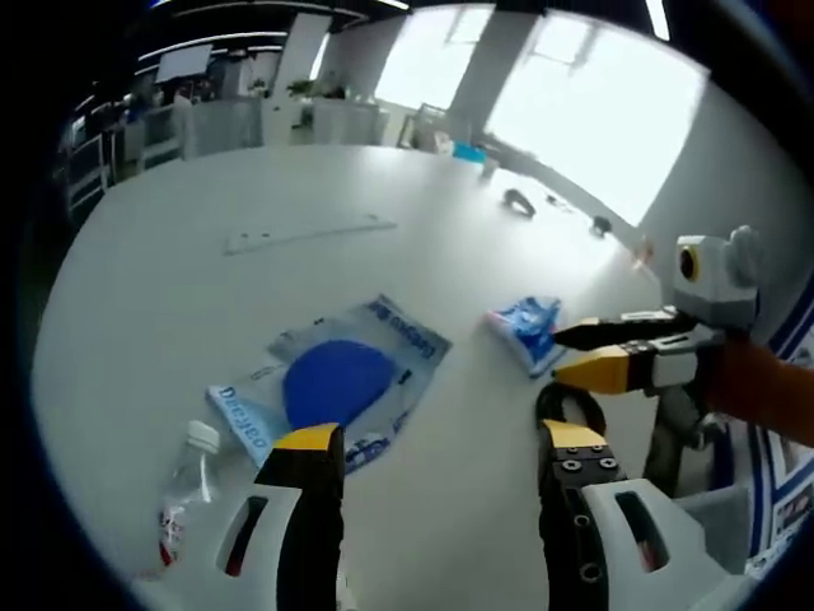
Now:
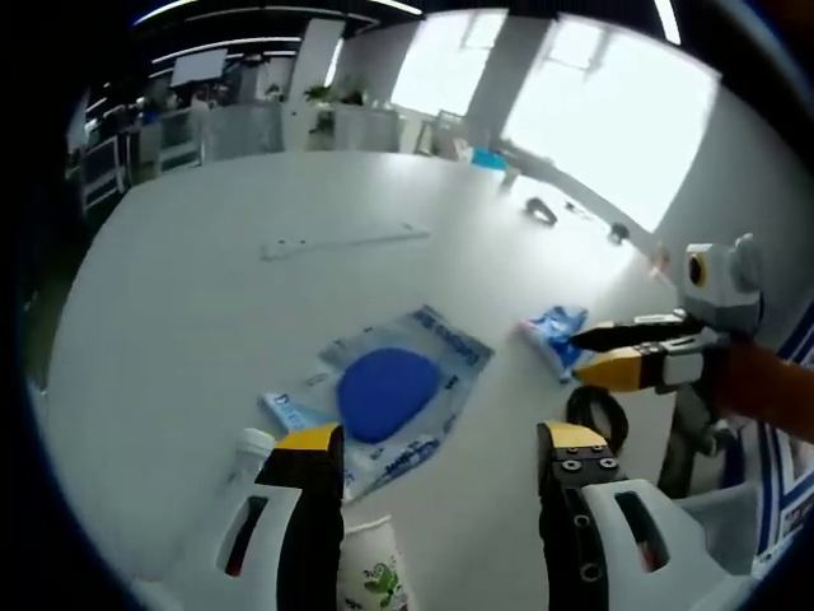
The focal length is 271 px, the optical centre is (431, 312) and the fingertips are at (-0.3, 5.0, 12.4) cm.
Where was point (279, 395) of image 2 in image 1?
[225, 388]
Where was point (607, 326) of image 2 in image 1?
[591, 323]
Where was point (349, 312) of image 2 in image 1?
[305, 305]
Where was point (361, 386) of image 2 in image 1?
[309, 380]
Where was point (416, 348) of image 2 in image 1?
[368, 340]
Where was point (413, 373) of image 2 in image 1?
[365, 367]
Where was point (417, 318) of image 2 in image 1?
[372, 310]
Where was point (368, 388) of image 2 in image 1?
[315, 382]
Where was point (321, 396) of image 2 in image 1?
[266, 390]
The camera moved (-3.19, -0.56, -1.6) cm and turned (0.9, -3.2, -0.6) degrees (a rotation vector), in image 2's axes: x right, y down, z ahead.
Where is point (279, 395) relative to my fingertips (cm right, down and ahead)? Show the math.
Match in image 1: (225, 388)
Lens distortion: too large to triangulate
Estimated depth ~ 18.9 cm
Right of the camera ~ -12.5 cm
Down from the camera ~ 6.7 cm
Offset = (right, down, depth) - fingertips = (-12.5, 6.7, 18.9) - (-0.3, 5.0, 12.4) = (-12.2, 1.7, 6.5) cm
Between the fingers? no
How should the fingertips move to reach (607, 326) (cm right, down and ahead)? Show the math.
Match in image 1: (591, 323)
Lens distortion: too large to triangulate
Estimated depth ~ 21.4 cm
Right of the camera ~ 16.3 cm
Down from the camera ~ 1.3 cm
Offset = (right, down, depth) - fingertips = (16.3, 1.3, 21.4) - (-0.3, 5.0, 12.4) = (16.6, -3.7, 9.0) cm
Between the fingers? no
